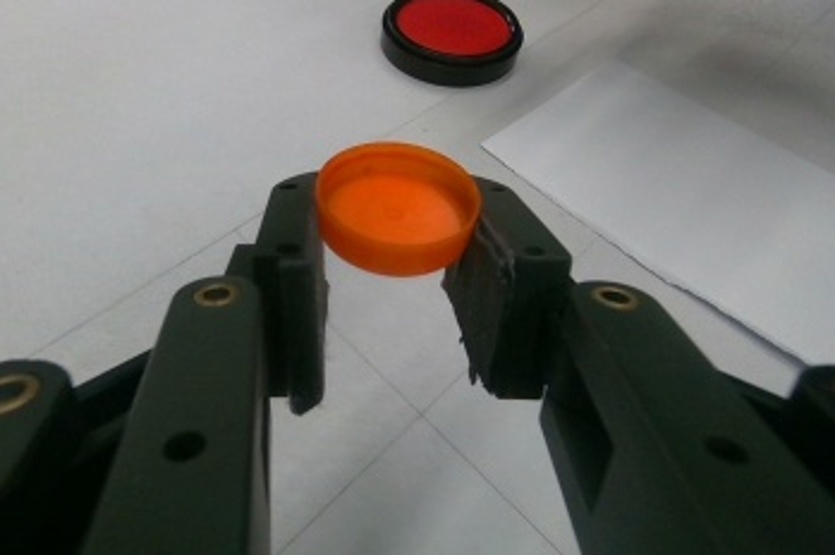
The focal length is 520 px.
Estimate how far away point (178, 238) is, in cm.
18.5
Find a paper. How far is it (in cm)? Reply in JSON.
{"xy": [711, 204], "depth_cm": 20.9}
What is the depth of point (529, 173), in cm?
21.4
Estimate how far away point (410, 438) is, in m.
0.15
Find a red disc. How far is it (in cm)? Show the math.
Pixel: (450, 22)
Endpoints: (398, 25), (508, 25)
Apparent span = 508 - 398 = 110 px
Real span ~ 5.5 cm
Depth = focal length * real span / apparent span = 520 * 5.5 / 110 = 26.0 cm
